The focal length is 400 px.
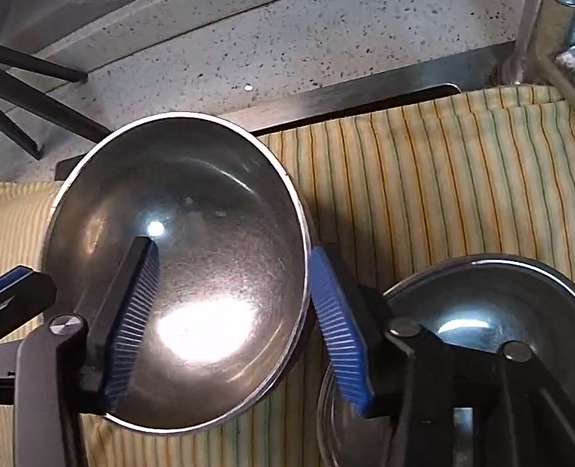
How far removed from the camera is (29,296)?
15.6cm

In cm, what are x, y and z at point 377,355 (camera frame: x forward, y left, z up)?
(8.3, -2.0, -2.7)

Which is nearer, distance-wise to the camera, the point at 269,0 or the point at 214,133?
the point at 214,133

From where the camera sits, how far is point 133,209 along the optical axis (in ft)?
0.647

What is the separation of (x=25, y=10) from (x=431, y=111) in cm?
37.7

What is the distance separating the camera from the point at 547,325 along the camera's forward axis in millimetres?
128

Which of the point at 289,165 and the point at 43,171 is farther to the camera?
the point at 43,171

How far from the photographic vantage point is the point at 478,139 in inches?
7.36

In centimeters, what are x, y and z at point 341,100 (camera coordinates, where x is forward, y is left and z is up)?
(25.1, -3.7, 8.5)

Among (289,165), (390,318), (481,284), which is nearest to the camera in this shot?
(390,318)

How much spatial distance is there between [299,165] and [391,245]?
6.8 centimetres

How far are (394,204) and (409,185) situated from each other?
0.040ft

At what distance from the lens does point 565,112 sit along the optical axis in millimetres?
168

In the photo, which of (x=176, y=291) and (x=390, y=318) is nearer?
(x=390, y=318)

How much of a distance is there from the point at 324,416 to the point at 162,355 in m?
0.087

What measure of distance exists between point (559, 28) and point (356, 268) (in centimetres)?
15.1

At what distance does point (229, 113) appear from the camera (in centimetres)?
28.1

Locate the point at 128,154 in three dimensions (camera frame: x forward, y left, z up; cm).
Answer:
(18.5, 7.7, 3.7)

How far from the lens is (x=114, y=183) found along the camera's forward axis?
19.2cm

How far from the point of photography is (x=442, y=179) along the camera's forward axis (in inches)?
7.58

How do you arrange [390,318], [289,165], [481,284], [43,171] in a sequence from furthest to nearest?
[43,171], [289,165], [481,284], [390,318]

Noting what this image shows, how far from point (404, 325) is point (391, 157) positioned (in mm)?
134

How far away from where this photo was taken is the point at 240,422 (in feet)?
0.666
